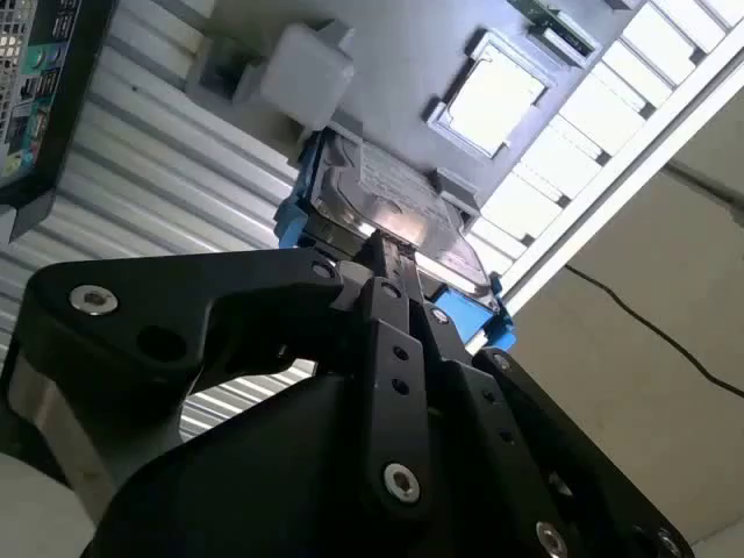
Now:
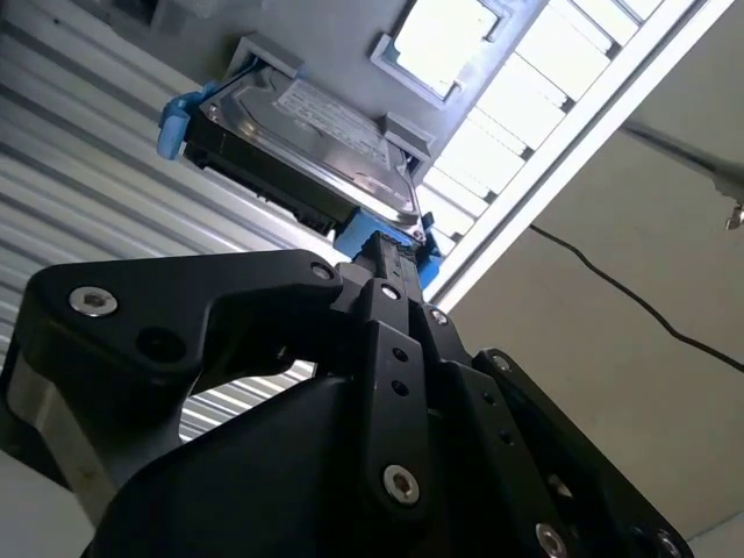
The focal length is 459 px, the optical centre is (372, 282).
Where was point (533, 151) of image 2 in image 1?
[569, 200]
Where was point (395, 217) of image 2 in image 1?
[472, 290]
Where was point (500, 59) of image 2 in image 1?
[544, 121]
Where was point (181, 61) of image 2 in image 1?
[248, 122]
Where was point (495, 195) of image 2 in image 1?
[533, 239]
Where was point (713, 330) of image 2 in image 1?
[717, 339]
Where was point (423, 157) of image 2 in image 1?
[474, 213]
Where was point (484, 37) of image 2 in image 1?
[531, 104]
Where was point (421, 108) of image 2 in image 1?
[469, 165]
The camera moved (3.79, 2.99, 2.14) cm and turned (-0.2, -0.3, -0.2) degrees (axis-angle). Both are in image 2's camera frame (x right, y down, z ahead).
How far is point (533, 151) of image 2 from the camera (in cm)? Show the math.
In image 1: (569, 200)
Lens distortion: small
Without the rotation = (569, 200) rotated by (0.2, 0.3, 0.2) degrees = (572, 199)
Parallax in y = 199 - 151 = 48 px
Pixels from centre = 199 - 282 = -83 px
Depth = (focal length * move down - pixels from centre * move ahead) / parallax = (459 * 2.99 - (-83) * 2.14) / 48 = (1372.41 - (-177.62)) / 48 = 1550.03 / 48 = 32.3 cm
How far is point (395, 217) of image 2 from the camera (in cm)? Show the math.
In image 1: (472, 290)
Lens distortion: small
Without the rotation = (472, 290) rotated by (0.2, 0.3, 0.2) degrees = (474, 289)
Parallax in x = 474 - 395 = 79 px
Pixels from centre = 474 - 372 = 102 px
Depth = (focal length * move right - pixels from centre * move ahead) / parallax = (459 * 3.79 - 102 * 2.14) / 79 = (1739.61 - 218.28) / 79 = 1521.33 / 79 = 19.3 cm
